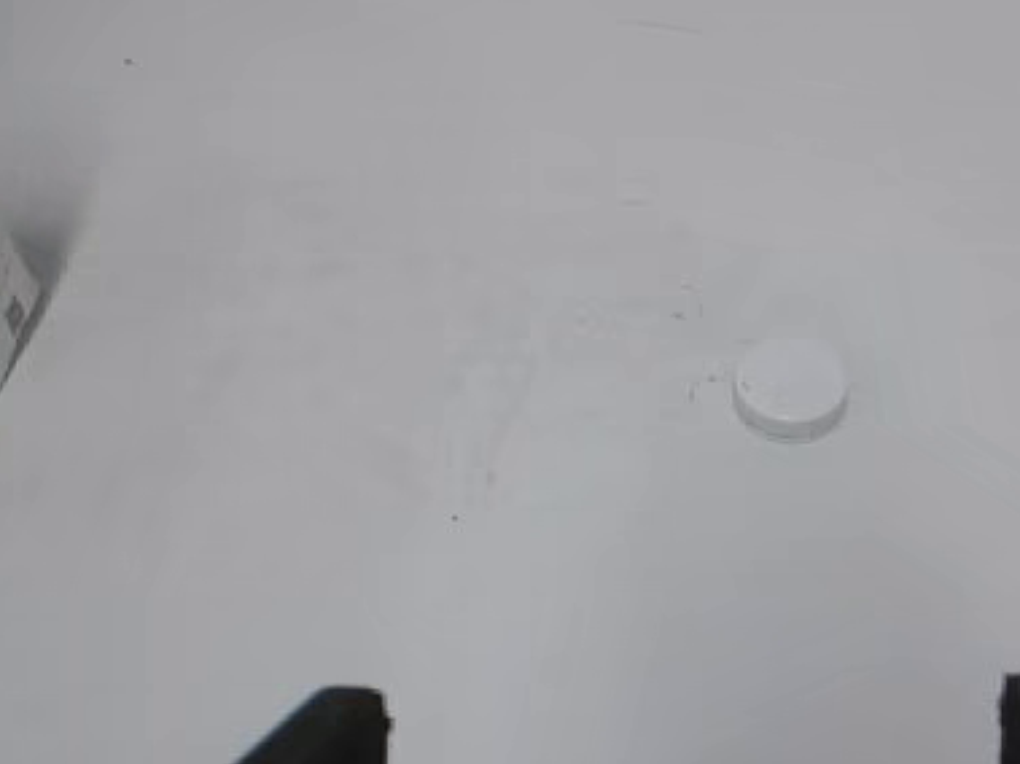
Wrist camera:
<question>Someone directly behind the camera, looking where it looks, wants to face the white cap seen at (x=789, y=386). Should they turn right or left?</question>
<answer>Right</answer>
<question>Suppose a fan blew on the white cap seen at (x=789, y=386) from the side that faces the centre of the picture. Which way would it get pushed, right or left?</question>
<answer>Right</answer>
